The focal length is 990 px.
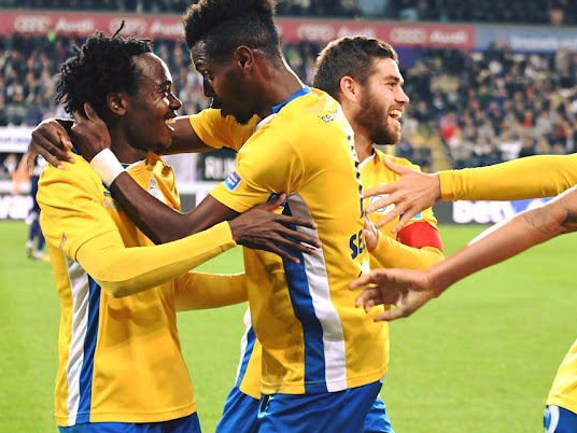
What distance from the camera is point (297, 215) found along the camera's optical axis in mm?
3133

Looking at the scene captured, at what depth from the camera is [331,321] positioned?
3114mm

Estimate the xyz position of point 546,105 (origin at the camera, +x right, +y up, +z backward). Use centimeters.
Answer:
(929, 401, -3547)

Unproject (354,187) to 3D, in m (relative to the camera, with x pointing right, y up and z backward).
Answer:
(0.21, 0.09, -3.19)

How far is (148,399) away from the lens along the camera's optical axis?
3257 mm

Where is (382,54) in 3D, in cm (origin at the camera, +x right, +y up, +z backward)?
(41, 71, -433)

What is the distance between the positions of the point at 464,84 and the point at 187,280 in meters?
33.9

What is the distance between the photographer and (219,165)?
83.0ft

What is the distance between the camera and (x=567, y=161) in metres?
3.41

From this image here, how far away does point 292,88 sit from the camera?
3212 millimetres

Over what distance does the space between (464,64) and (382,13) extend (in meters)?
3.96

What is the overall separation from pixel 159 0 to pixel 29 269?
869 inches

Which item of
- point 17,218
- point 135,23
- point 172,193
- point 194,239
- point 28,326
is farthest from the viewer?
point 135,23

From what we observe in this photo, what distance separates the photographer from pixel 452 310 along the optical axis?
12160 mm

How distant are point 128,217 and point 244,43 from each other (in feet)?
2.22

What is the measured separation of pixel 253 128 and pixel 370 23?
106ft

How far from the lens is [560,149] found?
1226 inches

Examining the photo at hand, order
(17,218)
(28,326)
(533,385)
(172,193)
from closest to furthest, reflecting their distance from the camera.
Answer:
(172,193) → (533,385) → (28,326) → (17,218)

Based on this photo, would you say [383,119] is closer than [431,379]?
Yes

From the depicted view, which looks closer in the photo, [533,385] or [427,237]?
[427,237]

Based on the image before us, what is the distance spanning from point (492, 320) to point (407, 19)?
87.0 ft

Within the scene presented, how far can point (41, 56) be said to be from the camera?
33.1 metres

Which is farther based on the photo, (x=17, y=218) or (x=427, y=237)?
(x=17, y=218)
